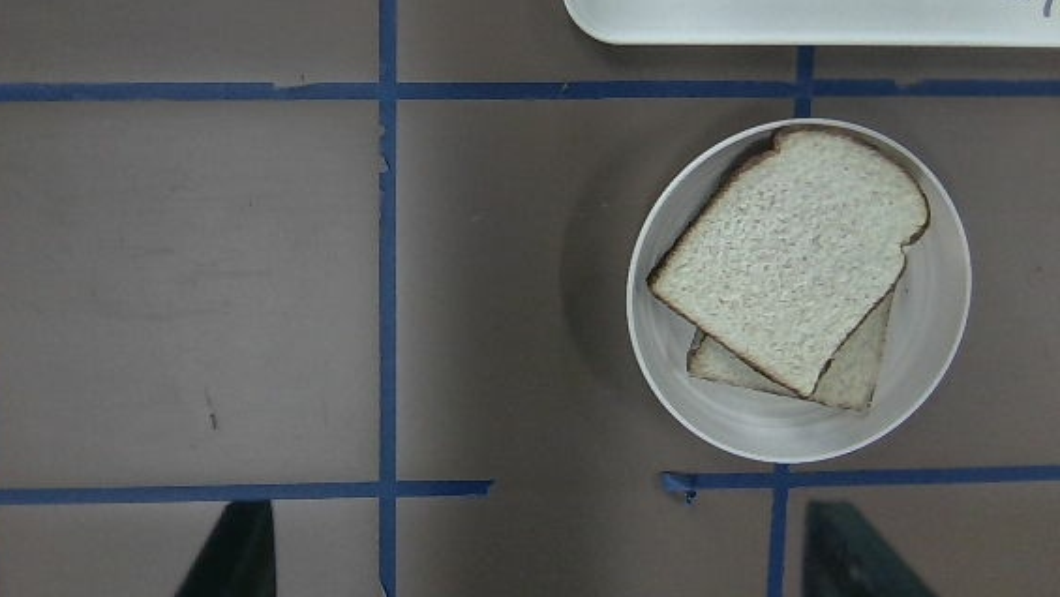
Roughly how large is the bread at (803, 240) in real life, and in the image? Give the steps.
Physical size ≈ 13.5 cm
Opposite edges: (723, 343), (874, 149)
Size in the image = √((874 - 723)² + (343 - 149)²) = 246 px
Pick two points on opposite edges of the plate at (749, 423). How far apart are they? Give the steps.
Physical size ≈ 19.2 cm
Opposite edges: (627, 290), (970, 290)
Size in the image = 970 - 627 = 343 px
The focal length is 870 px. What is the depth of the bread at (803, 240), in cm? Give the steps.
Distance = focal length × physical size / size in the image = 870 × 13.5 / 246 = 47.7 cm
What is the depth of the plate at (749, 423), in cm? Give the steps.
Distance = focal length × physical size / size in the image = 870 × 19.2 / 343 = 48.7 cm
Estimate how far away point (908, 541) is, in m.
0.53
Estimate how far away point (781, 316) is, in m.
0.49
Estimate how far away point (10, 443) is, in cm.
50.7
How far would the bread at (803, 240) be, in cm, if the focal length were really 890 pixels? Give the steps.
Distance = focal length × physical size / size in the image = 890 × 13.5 / 246 = 48.8 cm
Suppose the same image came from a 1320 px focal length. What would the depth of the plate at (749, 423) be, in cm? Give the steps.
Distance = focal length × physical size / size in the image = 1320 × 19.2 / 343 = 73.9 cm
